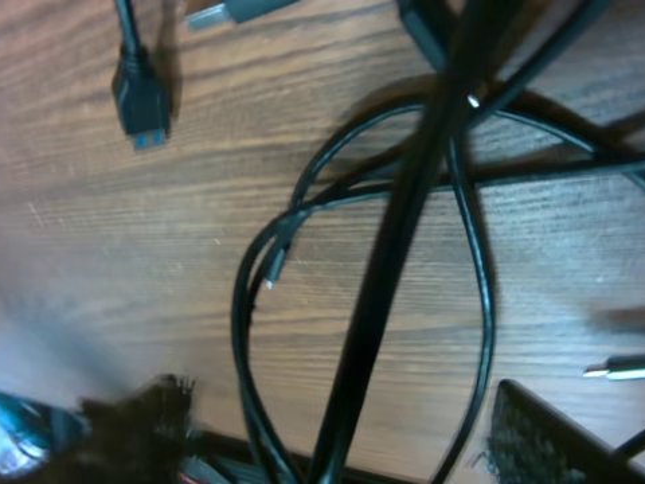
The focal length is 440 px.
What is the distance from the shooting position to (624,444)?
0.190 metres

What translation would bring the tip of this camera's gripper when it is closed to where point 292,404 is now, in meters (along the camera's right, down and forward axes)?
(-0.026, 0.080, 0.216)

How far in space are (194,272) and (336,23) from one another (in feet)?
0.523

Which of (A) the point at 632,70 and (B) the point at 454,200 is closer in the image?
(A) the point at 632,70

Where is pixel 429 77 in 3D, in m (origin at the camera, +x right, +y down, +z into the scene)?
(0.029, -0.045, 0.117)

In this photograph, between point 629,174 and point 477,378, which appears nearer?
point 629,174

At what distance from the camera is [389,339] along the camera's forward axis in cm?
20.9

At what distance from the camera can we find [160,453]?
7.7 centimetres

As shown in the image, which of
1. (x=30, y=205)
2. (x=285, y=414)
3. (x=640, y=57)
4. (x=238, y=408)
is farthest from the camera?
(x=238, y=408)

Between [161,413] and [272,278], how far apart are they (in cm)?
12.3

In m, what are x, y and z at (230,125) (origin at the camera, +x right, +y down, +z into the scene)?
(-0.032, -0.041, 0.157)

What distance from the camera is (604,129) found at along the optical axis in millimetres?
107

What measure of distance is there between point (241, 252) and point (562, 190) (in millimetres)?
138

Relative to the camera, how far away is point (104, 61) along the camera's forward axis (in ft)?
0.525

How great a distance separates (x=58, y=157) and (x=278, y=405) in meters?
0.214

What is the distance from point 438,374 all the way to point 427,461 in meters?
0.111

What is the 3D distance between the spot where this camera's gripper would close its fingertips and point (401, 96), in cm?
8.3

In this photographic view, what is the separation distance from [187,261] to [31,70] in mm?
105

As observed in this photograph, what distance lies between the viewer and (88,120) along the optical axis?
18.6cm

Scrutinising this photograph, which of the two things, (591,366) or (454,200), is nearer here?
(454,200)

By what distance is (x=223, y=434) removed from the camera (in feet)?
1.396

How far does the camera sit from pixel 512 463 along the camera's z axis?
0.081 m

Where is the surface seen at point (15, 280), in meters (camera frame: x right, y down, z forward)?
(-0.243, 0.030, 0.357)

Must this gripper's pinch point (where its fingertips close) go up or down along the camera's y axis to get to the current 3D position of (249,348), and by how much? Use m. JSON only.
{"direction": "down", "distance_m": 0.032}

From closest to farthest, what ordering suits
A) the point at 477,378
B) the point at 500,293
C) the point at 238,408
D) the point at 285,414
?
the point at 500,293
the point at 477,378
the point at 285,414
the point at 238,408

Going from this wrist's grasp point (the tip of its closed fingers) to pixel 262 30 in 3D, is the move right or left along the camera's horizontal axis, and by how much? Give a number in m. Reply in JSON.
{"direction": "left", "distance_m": 0.022}

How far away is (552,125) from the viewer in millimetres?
110
